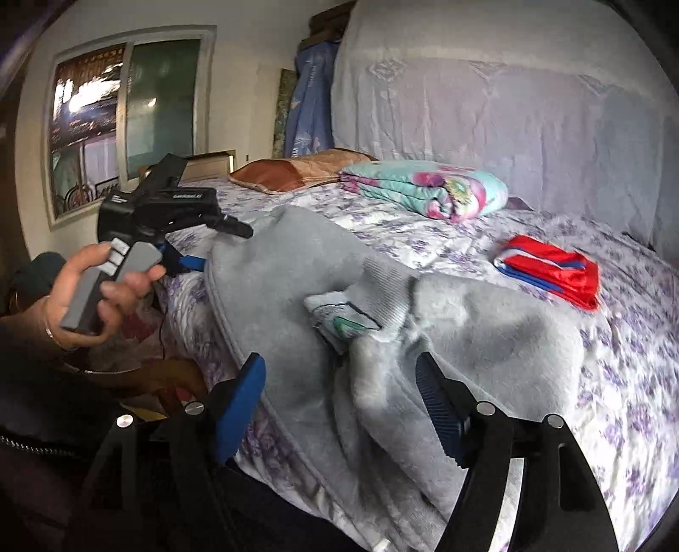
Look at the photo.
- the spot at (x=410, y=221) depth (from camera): 0.537 m
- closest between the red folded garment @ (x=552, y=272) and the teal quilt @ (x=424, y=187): The red folded garment
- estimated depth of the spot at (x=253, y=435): 0.183 m
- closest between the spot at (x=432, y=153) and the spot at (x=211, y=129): The spot at (x=432, y=153)
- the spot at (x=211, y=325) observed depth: 0.248 m
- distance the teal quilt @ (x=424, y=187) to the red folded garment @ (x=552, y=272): 0.382 m
